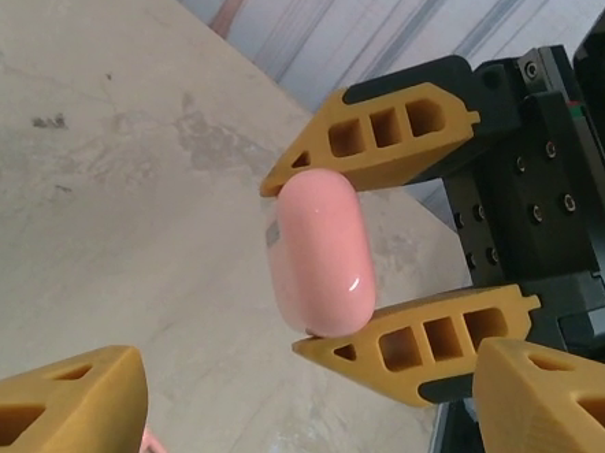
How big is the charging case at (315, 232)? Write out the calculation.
Real size ≈ 4.3 cm
Opposite edges: (304, 172), (334, 337)
Apparent size = sqrt((334 - 304)^2 + (337 - 172)^2) = 168 px
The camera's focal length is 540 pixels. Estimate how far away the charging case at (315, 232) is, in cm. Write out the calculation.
Distance from the camera = focal length * real size / apparent size = 540 * 4.3 / 168 = 13.8 cm
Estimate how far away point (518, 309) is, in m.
0.140
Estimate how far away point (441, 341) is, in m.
0.147
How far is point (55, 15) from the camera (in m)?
0.567
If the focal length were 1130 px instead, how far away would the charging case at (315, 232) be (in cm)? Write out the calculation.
Distance from the camera = focal length * real size / apparent size = 1130 * 4.3 / 168 = 28.9 cm
